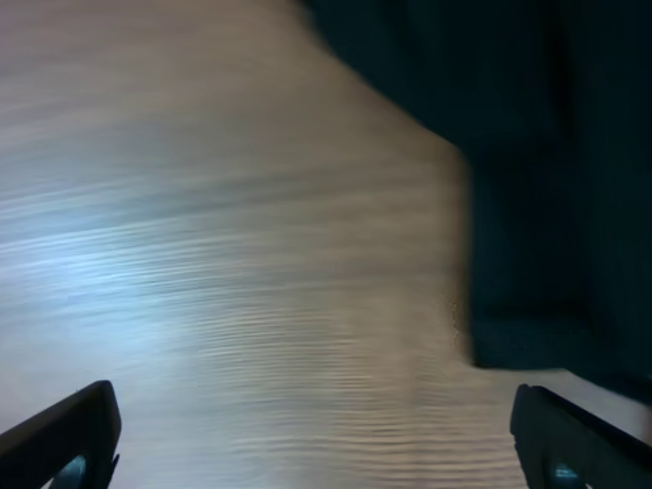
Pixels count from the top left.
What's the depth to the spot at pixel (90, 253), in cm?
23.1 cm.
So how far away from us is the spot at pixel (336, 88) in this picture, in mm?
210 mm.
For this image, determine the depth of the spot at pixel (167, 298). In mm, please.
222 mm.
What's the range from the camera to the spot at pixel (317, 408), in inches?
8.1 in.
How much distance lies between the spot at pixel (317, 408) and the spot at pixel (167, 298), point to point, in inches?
3.6 in.
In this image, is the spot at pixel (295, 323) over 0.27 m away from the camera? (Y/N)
N.
